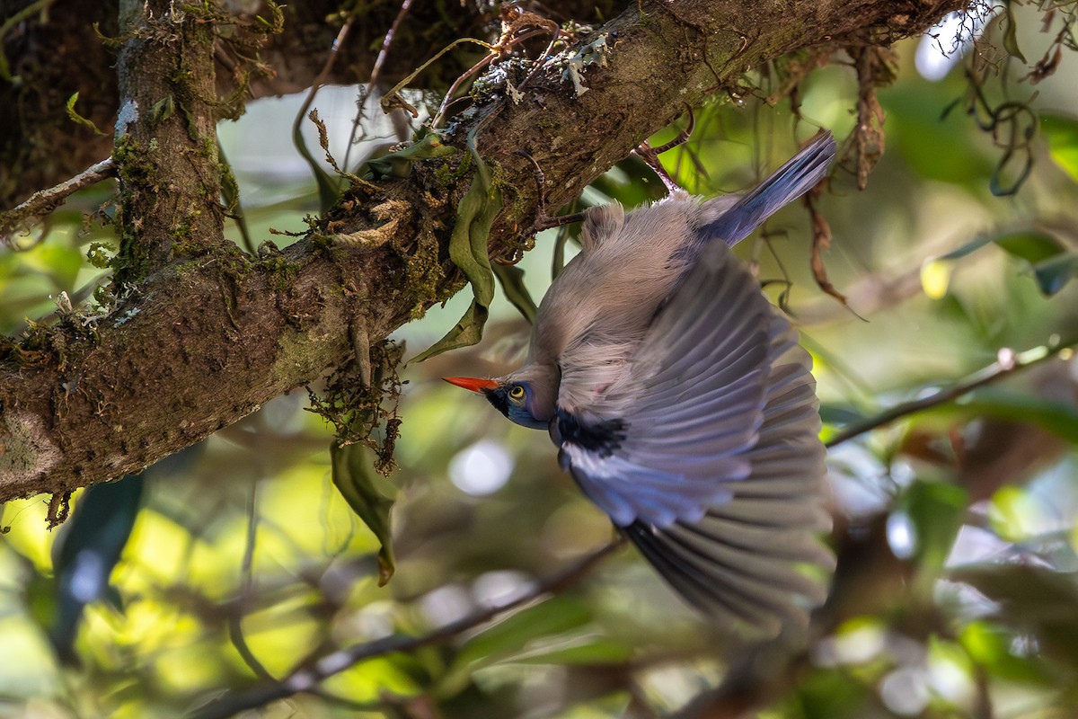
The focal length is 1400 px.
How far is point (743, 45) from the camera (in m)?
0.506
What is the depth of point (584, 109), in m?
0.490
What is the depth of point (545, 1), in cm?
62.8
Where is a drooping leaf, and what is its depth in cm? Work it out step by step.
Pixel: (472, 260)
Opposite edges: (459, 346), (485, 165)
Size in pixels = √((485 - 459)² + (346 - 165)²) = 183 px
Actual size ≈ 6.2 cm
Depth = focal length × actual size / size in pixels = 1400 × 6.2 / 183 = 47.4 cm
